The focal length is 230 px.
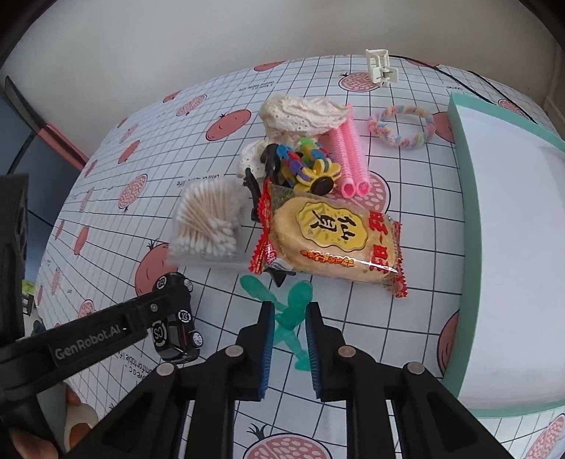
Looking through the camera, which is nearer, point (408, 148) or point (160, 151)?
point (408, 148)

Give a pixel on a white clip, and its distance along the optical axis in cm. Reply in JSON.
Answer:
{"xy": [381, 68], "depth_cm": 21.1}

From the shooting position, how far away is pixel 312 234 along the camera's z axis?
4.56 inches

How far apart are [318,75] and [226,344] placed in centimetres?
37.7

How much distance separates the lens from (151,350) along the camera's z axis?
6.67 inches

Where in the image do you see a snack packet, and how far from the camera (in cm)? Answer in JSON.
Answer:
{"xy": [331, 240], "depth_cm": 11.7}

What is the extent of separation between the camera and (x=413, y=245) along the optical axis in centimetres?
14.5

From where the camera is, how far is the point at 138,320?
0.350 ft

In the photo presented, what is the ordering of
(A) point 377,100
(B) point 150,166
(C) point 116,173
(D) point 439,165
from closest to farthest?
(D) point 439,165
(A) point 377,100
(B) point 150,166
(C) point 116,173

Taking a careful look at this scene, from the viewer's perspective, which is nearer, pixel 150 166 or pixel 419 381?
pixel 419 381

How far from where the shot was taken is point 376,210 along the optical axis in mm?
166

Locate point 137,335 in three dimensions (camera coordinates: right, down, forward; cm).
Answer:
(-8.6, 6.0, 10.2)

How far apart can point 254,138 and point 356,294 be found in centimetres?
20.7

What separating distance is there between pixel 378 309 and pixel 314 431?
0.10m

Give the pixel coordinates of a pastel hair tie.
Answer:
(403, 127)

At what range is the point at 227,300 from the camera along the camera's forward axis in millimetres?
170

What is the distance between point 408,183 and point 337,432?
7.79 inches

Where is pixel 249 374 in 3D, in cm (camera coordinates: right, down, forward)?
(-1.2, 5.0, 6.7)

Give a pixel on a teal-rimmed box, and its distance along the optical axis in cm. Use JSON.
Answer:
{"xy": [472, 211], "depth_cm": 12.1}

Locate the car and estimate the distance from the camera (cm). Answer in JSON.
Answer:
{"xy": [176, 328], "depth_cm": 13.3}

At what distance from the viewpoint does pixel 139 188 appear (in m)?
0.30

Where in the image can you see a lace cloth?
(301,116)

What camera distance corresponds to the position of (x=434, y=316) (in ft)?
0.39
